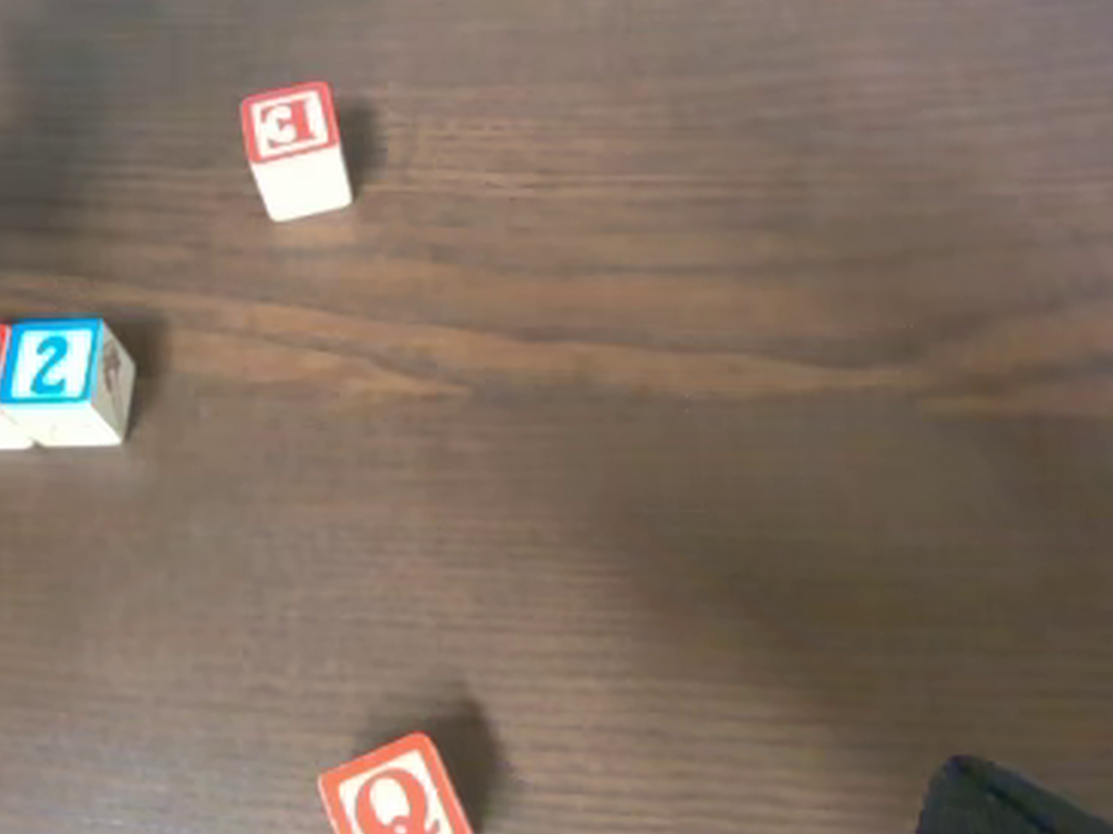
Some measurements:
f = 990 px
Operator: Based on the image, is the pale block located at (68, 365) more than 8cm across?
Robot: Nope.
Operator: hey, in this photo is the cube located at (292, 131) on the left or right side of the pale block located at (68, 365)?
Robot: Right.
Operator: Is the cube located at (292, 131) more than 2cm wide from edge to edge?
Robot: Yep.
